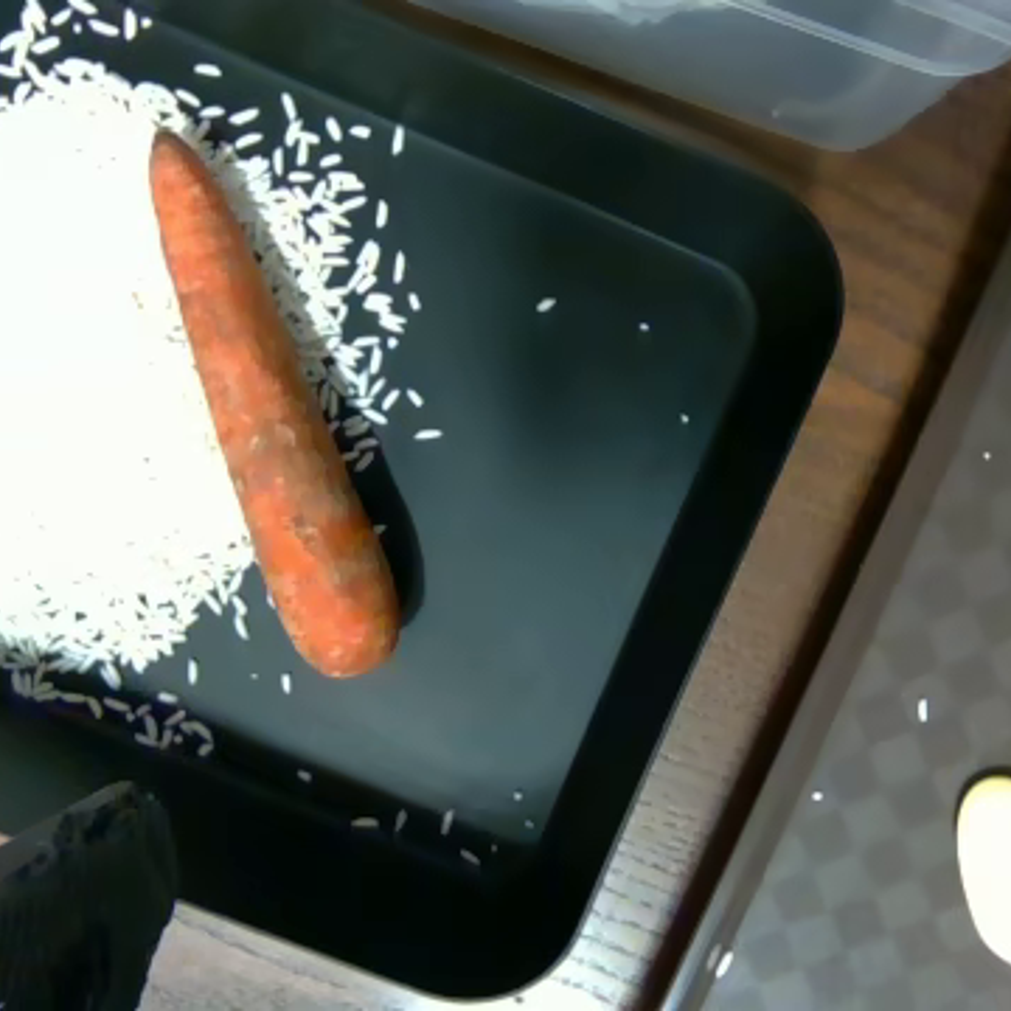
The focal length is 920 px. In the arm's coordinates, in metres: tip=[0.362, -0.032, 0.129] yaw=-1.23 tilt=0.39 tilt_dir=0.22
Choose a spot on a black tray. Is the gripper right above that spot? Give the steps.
Black tray: pixel (571, 515)
Where the gripper would land: (563, 606)
Offset right in the image ≈ 0.002 m
Offset up in the image ≈ 0.023 m
Image right, in the arm's axes = (cos(yaw), sin(yaw)) = (cos(-1.23), sin(-1.23)) = (0.334, -0.942)
Image up, in the arm's axes = (-sin(yaw), cos(yaw)) = (0.942, 0.334)
Move = offset right × image right + offset up × image up = 0.002 × (0.334, -0.942) + 0.023 × (0.942, 0.334) = (0.022, 0.006) m
Goal = tip + move = (0.362, -0.032) + (0.022, 0.006) = (0.384, -0.026) m
Length of the move = √(0.022² + 0.006²) = 0.023 m
Lined up (within 0.02 m)? 0.023 ≥ 0.02, so no
